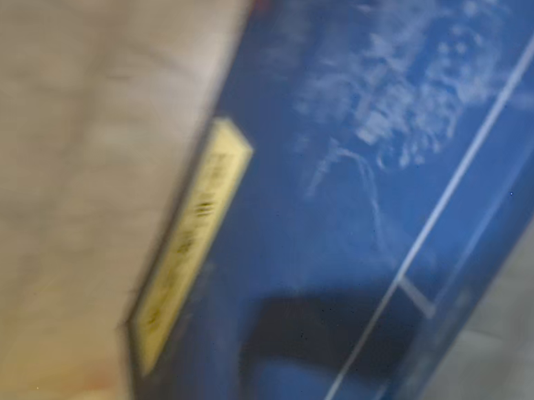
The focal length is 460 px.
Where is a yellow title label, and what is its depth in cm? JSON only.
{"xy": [229, 151], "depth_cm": 15.6}
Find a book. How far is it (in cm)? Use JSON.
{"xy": [454, 13], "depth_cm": 8.7}
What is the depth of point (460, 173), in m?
0.078
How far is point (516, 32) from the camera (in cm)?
7.5
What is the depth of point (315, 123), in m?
0.119
